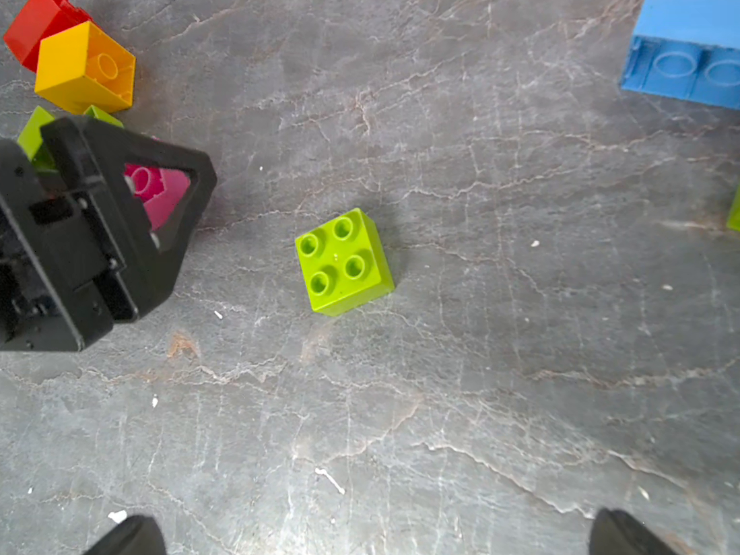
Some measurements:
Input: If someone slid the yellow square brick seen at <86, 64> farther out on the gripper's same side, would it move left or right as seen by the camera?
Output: left
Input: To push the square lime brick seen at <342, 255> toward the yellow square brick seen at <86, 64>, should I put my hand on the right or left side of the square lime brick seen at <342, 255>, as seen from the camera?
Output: right
